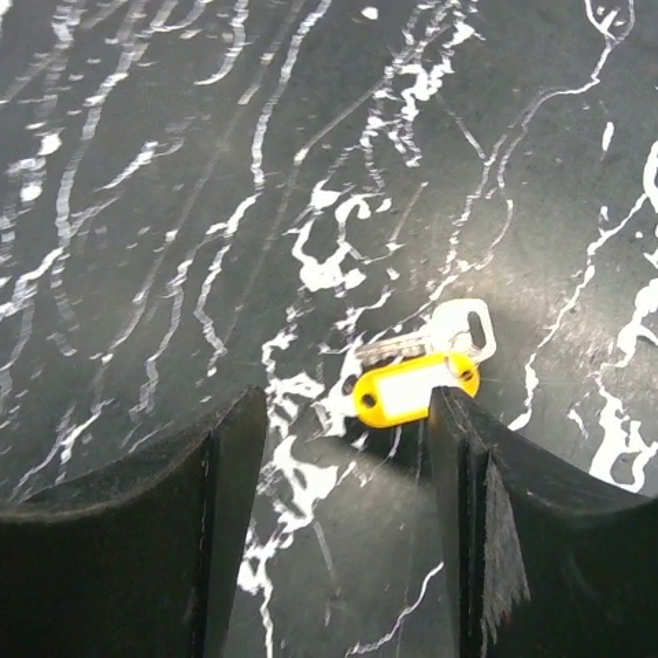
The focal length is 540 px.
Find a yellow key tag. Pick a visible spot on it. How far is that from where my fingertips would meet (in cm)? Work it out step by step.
Where the fingertips would meet: at (347, 395), depth ≈ 14.9 cm
Yellow key tag: at (392, 394), depth ≈ 20.5 cm
Forward = object depth - fingertip depth = 20.5 - 14.9 = 5.6 cm
Right of the fingertips ≈ 1.4 cm
Down from the fingertips ≈ 0.6 cm
Total distance = sqrt(forward^2 + right^2 + down^2) = sqrt(5.6^2 + 1.4^2 + 0.6^2) = 5.8 cm
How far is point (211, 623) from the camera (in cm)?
9.6
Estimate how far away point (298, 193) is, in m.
0.214
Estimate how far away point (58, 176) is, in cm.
23.0
